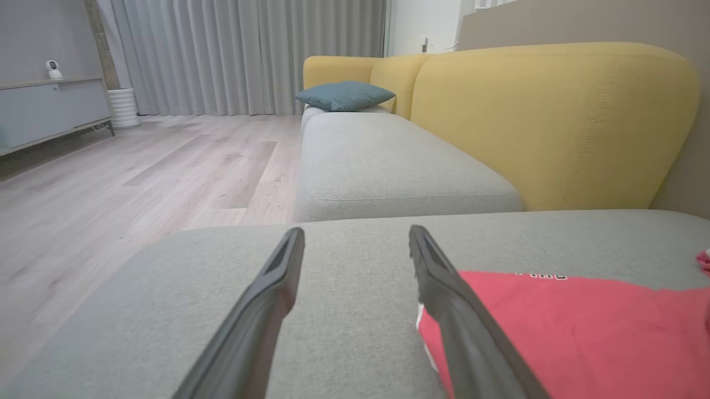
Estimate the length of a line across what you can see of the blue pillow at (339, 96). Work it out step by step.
Actual size ≈ 64.4 cm
Opposite edges: (295, 96), (393, 96)
Size in the image = 393 − 295 = 98 px
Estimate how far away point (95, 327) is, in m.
0.257
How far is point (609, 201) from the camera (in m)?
0.620
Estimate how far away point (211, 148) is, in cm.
206.9
